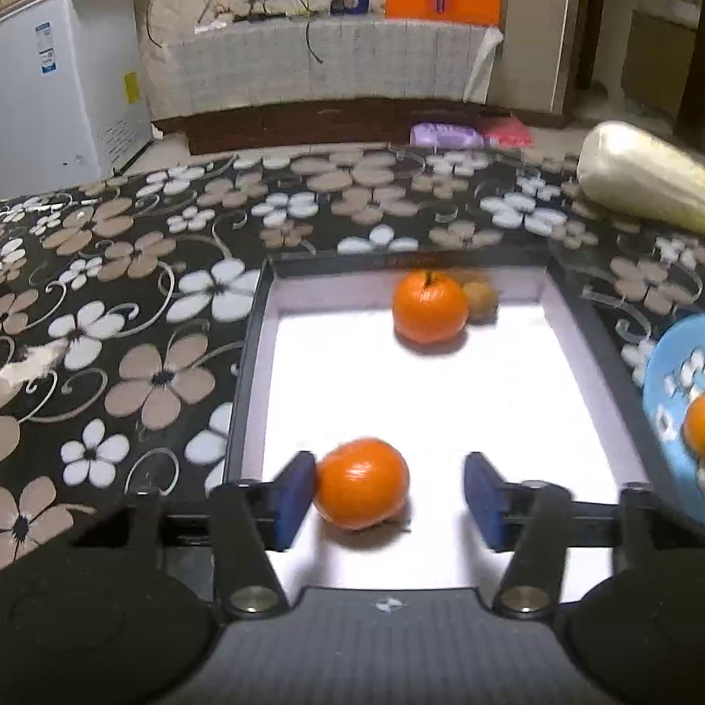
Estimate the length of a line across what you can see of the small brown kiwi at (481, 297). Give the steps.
Actual size ≈ 2.5 cm
Edge pixels: (478, 280), (486, 322)
Size in the image = √((486 - 478)² + (322 - 280)²) = 43 px
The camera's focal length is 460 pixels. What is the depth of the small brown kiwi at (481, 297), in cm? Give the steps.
Depth = focal length · actual size / size in the image = 460 · 2.5 / 43 = 26.7 cm
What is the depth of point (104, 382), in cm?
24.2
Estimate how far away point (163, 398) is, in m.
0.236
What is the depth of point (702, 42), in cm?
171.8
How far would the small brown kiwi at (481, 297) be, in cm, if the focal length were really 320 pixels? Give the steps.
Depth = focal length · actual size / size in the image = 320 · 2.5 / 43 = 18.6 cm
